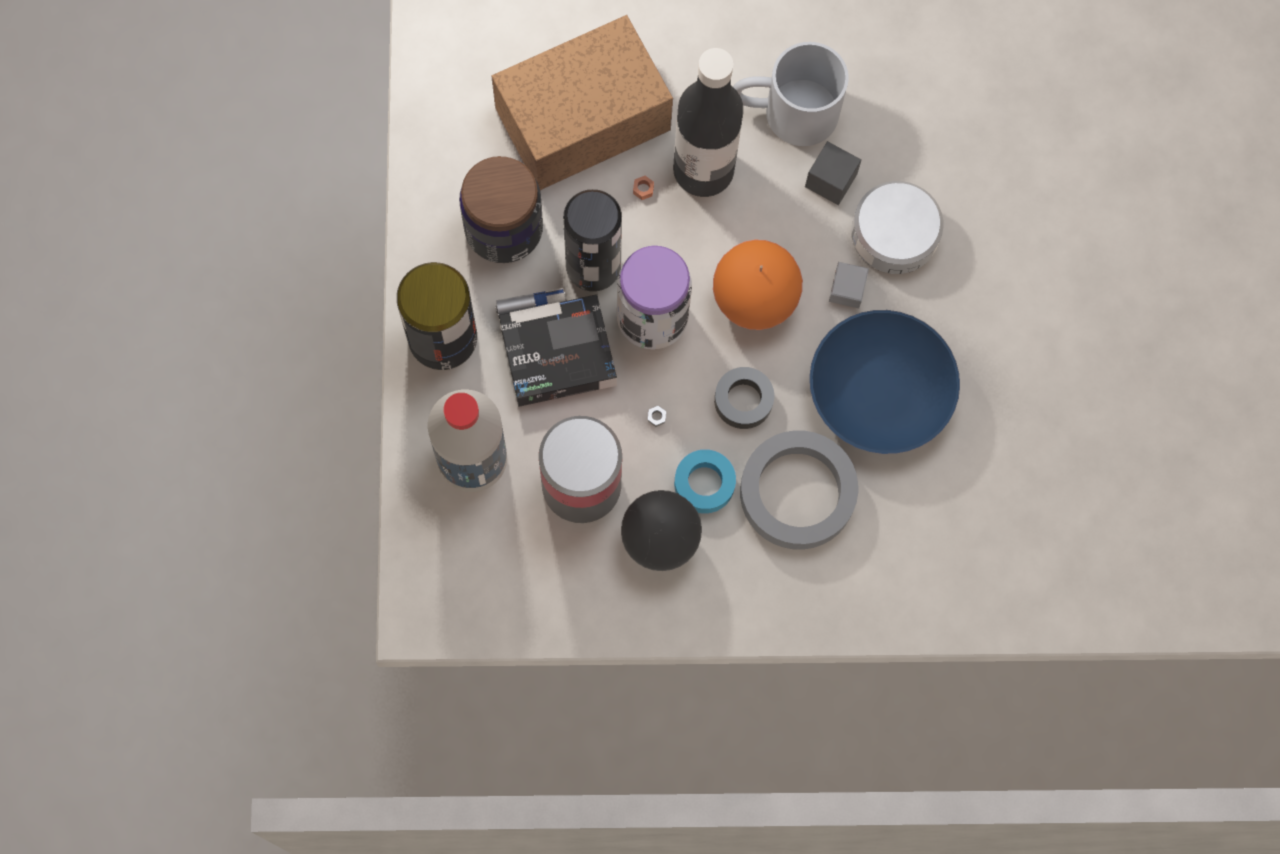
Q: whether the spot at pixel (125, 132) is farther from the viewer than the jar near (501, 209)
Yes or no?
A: yes
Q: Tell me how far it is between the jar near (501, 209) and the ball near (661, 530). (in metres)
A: 0.33 m
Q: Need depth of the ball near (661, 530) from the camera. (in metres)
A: 1.86 m
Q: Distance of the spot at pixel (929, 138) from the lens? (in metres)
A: 2.05 m
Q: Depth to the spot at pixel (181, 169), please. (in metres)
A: 2.76 m
